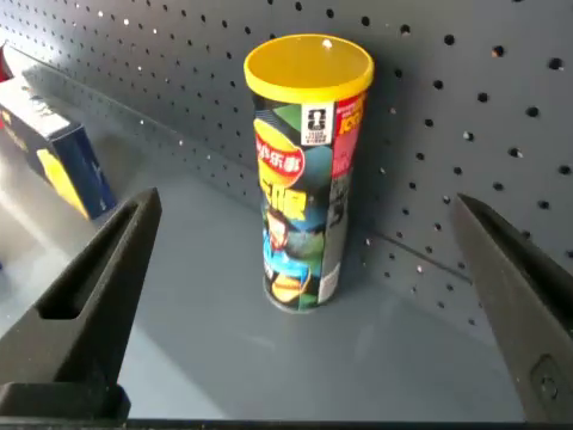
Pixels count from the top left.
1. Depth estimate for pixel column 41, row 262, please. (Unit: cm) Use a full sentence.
The camera is separated from pixel column 41, row 262 by 38.9 cm.
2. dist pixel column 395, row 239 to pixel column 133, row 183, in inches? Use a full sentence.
Between pixel column 395, row 239 and pixel column 133, row 183, the distance is 12.7 in.
